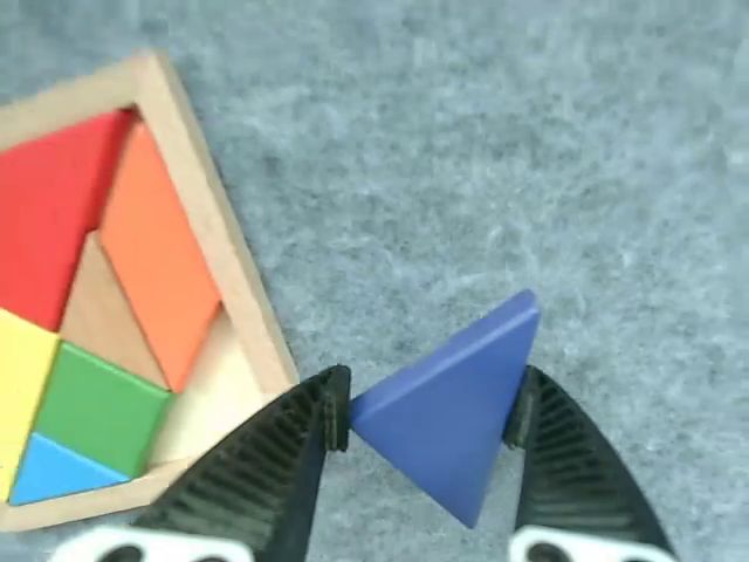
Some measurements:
1. Quick check: the green square wider than 9 cm? (Y/N)
N
2. between the green square and the dark blue triangle at (435, 416) which is further from camera
I'd go with the green square.
